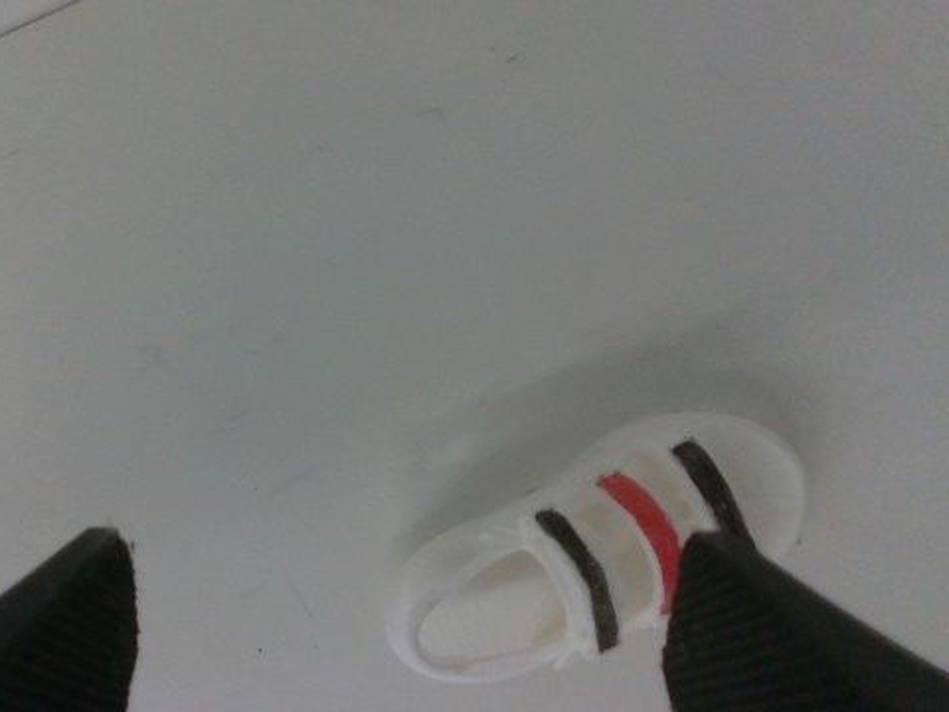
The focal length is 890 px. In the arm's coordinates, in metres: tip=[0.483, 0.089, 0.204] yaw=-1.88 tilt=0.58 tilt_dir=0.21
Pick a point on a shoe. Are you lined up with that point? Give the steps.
Shoe: at (609, 554)
Spot straight below the gripper: (532, 535)
Error right in the picture ≈ 0.021 m
Error up in the picture ≈ -0.006 m
Picture right, in the arm's axes = (cos(yaw), sin(yaw)) = (cos(-1.88), sin(-1.88)) = (-0.304, -0.953)
Picture up, in the arm's axes = (-sin(yaw), cos(yaw)) = (0.953, -0.304)
Move = error right × picture right + error up × picture up = 0.021 × (-0.304, -0.953) + (-0.006) × (0.953, -0.304) = (-0.012, -0.018) m
Goal = tip + move = (0.483, 0.089) + (-0.012, -0.018) = (0.471, 0.071) m
Length of the move = √((-0.012)² + (-0.018)²) = 0.022 m
Lined up (within 0.02 m)? 0.022 ≥ 0.02, so no
